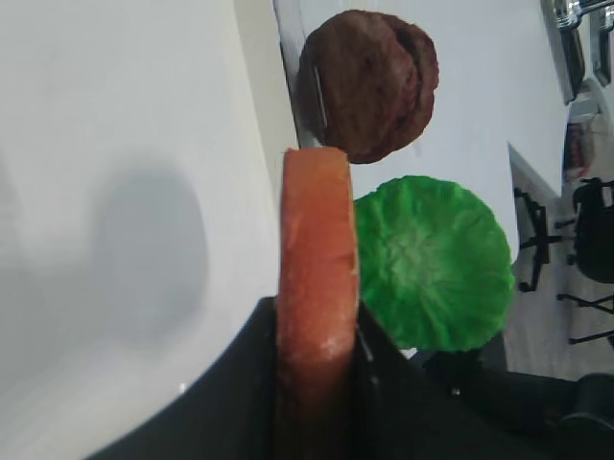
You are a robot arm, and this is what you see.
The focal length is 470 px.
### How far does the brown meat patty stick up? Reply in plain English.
The brown meat patty stands 0.095 m high.

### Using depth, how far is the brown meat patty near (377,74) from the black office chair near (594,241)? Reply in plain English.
A string stretched from the brown meat patty near (377,74) to the black office chair near (594,241) would measure 3.164 m.

